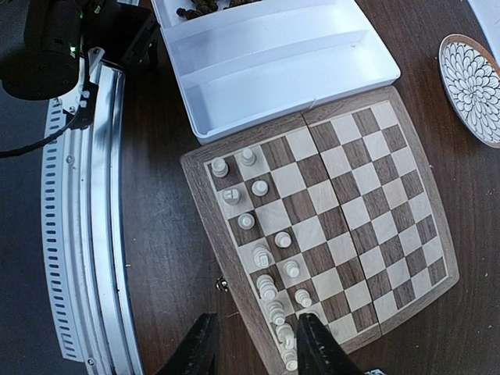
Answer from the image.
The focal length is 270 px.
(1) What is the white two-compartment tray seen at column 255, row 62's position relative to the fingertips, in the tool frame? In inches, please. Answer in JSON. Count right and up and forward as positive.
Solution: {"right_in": 0.0, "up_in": 4.1, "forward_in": 11.0}
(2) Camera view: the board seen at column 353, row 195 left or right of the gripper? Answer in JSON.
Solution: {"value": "right"}
